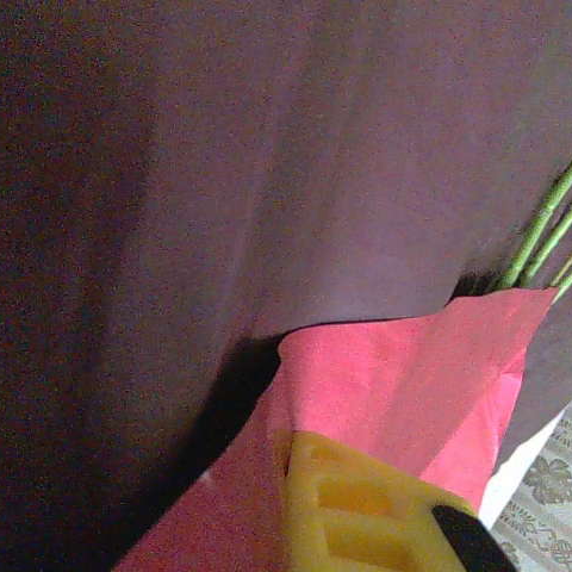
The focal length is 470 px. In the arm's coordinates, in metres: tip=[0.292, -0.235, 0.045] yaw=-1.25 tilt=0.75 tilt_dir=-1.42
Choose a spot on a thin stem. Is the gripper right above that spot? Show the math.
Thin stem: pixel (557, 193)
Spot straight below the gripper: (202, 381)
Offset right in the picture ≈ 0.196 m
Offset up in the picture ≈ -0.003 m
Picture right, in the arm's axes = (cos(yaw), sin(yaw)) = (cos(-1.25), sin(-1.25)) = (0.315, -0.949)
Picture up, in the arm's axes = (-sin(yaw), cos(yaw)) = (0.949, 0.315)
Move = offset right × picture right + offset up × picture up = 0.196 × (0.315, -0.949) + (-0.003) × (0.949, 0.315) = (0.059, -0.187) m
New position = tip + move = (0.292, -0.235) + (0.059, -0.187) = (0.351, -0.422) m
Length of the move = √(0.059² + (-0.187)²) = 0.196 m
Lined up (within 0.02 m)? 0.196 ≥ 0.02, so no
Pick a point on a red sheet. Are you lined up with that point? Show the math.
Red sheet: pixel (350, 396)
Spot straight below the gripper: (202, 381)
Offset right in the picture ≈ 0.046 m
Offset up in the picture ≈ -0.028 m
Picture right, in the arm's axes = (cos(yaw), sin(yaw)) = (cos(-1.25), sin(-1.25)) = (0.315, -0.949)
Picture up, in the arm's axes = (-sin(yaw), cos(yaw)) = (0.949, 0.315)
Move = offset right × picture right + offset up × picture up = 0.046 × (0.315, -0.949) + (-0.028) × (0.949, 0.315) = (-0.012, -0.052) m
New position = tip + move = (0.292, -0.235) + (-0.012, -0.052) = (0.280, -0.287) m
Length of the move = √((-0.012)² + (-0.052)²) = 0.053 m
Lined up (within 0.02 m)? 0.053 ≥ 0.02, so no
